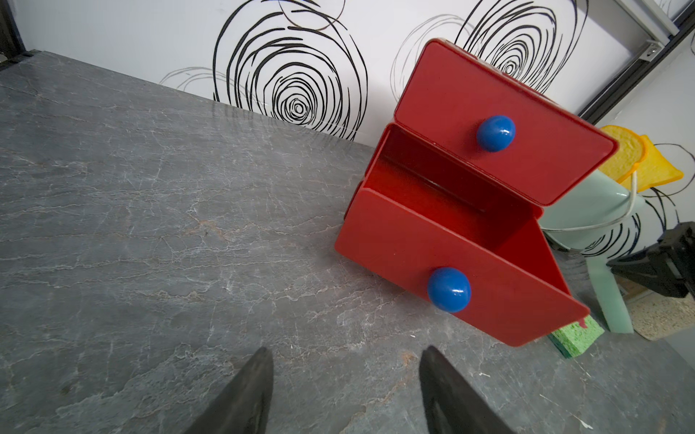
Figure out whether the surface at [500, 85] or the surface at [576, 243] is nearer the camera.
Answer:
The surface at [500, 85].
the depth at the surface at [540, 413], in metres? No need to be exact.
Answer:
0.27 m.
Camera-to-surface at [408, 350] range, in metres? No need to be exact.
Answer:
0.26 m.
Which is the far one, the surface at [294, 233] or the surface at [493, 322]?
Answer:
The surface at [294, 233].
